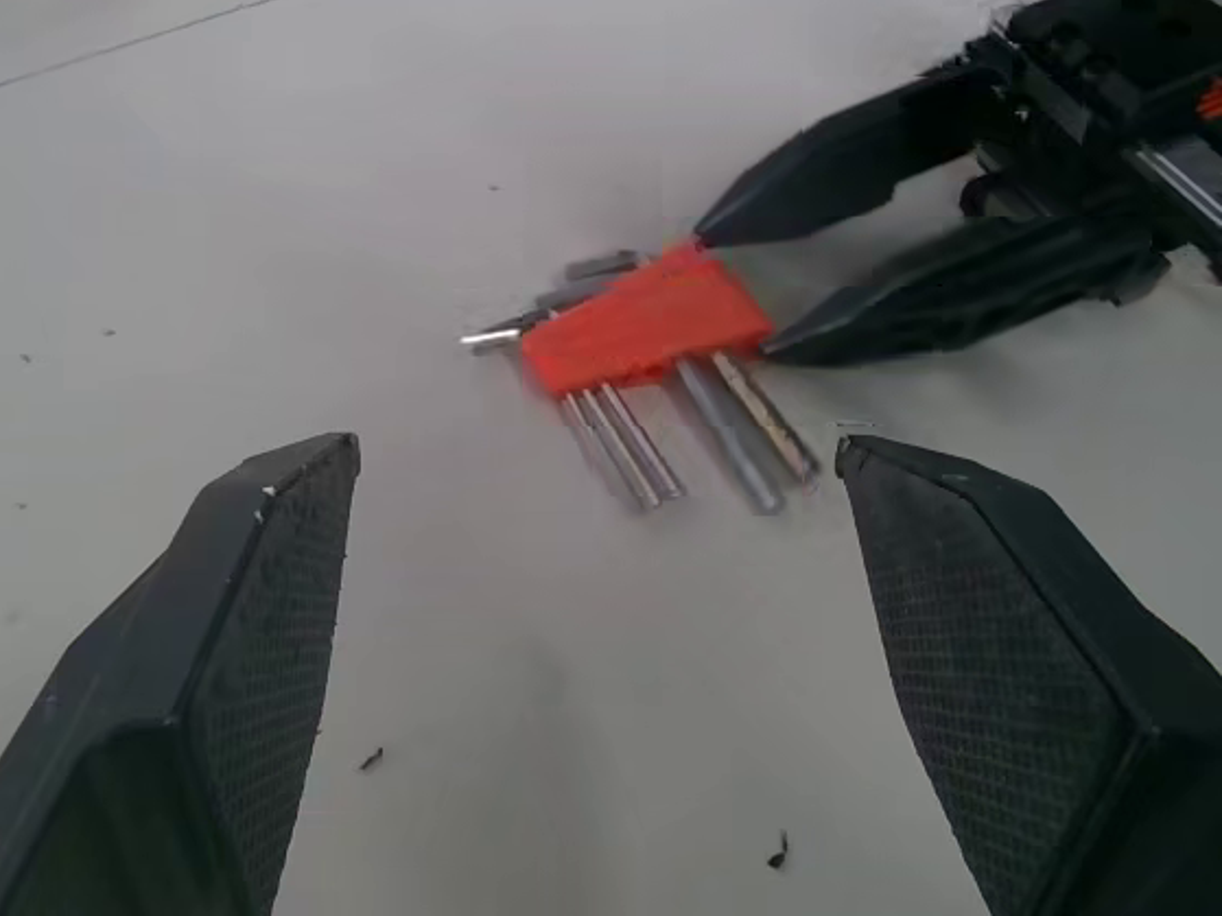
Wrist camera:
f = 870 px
**Give me a length estimate for the holder. Answer in inches.**
It comes to about 2.0 inches.

